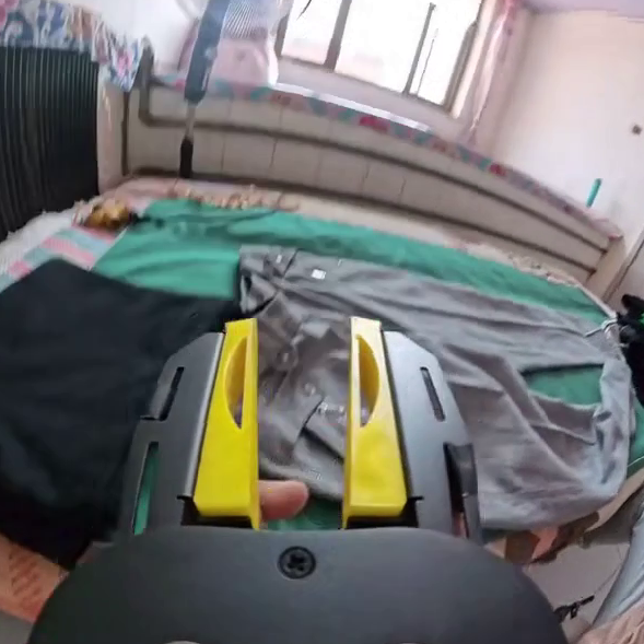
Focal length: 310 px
From where this photo was taken, how far away is pixel (523, 128)? The camera is 361.6 cm from pixel (523, 128).
Could you estimate how far pixel (430, 91) is from the camera? It's 398.5 cm away.
Estimate the camera's range to pixel (374, 245). About 107.3 cm from the camera.
